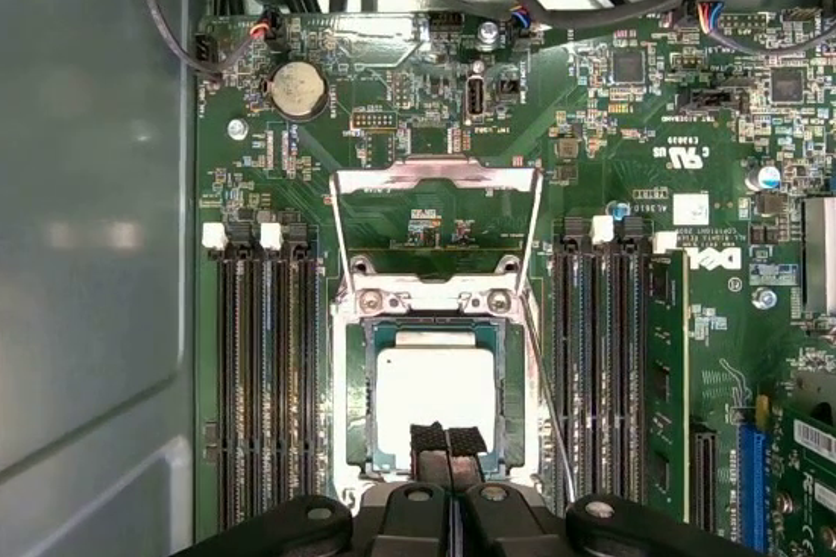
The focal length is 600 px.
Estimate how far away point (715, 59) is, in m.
0.221
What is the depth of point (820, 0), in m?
0.219
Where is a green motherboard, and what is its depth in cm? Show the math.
Location: (625, 175)
Edges: (198, 289), (820, 294)
Size in pixels = sqrt((820 - 198)^2 + (294 - 289)^2) = 622 px
Actual size ≈ 22.6 cm
Distance = focal length * actual size / size in pixels = 600 * 22.6 / 622 = 21.8 cm
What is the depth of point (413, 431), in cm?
15.7
